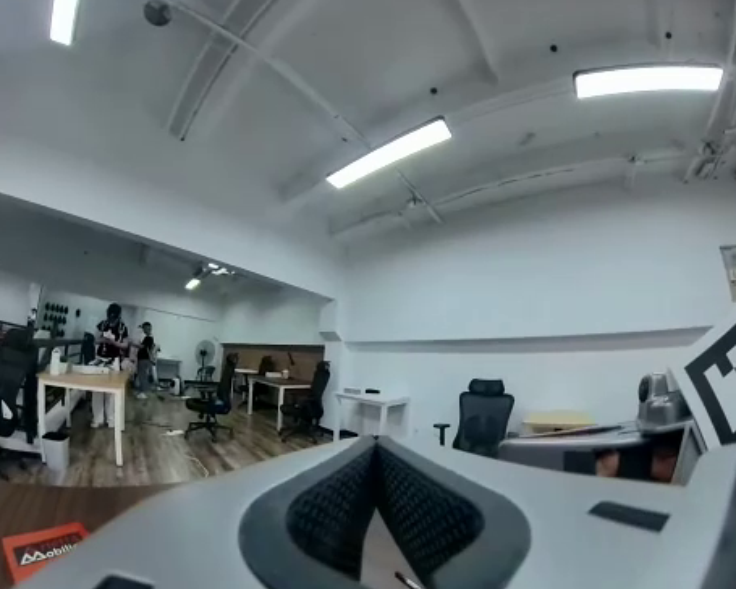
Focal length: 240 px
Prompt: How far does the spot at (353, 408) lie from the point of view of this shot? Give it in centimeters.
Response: Roughly 323.2 centimeters.

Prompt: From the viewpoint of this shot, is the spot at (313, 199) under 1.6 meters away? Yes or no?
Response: No.

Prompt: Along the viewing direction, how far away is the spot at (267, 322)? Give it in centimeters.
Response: It's roughly 496.6 centimeters from the lens.

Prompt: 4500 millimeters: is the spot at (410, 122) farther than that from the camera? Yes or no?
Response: No.

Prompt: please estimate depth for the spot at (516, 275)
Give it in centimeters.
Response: The depth is 231.5 centimeters.

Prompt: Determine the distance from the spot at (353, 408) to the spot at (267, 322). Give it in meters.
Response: 2.798 meters

